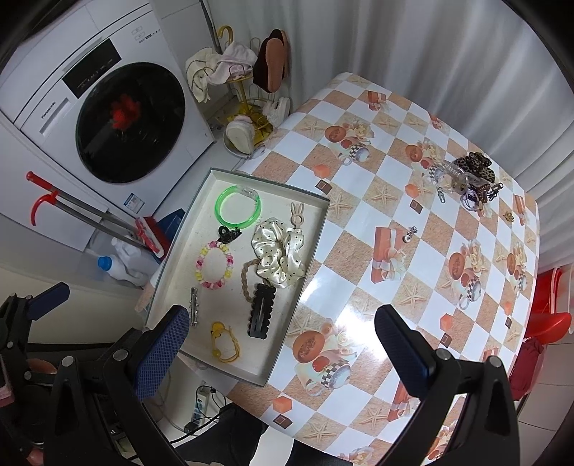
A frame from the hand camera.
Is point (278, 394) further away from the camera than point (450, 142)? True or false?
false
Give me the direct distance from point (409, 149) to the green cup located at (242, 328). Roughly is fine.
not in frame
What is the true 3D distance from point (275, 355) to the checked table located at (362, 229)? Roughly is fine.
9 inches
how far away is point (189, 185) from the camera in this shot
Roughly is fine.
42 inches
How far do you reckon point (328, 288) is from the single small charm located at (411, 235)? Roughly is fine.
7 inches
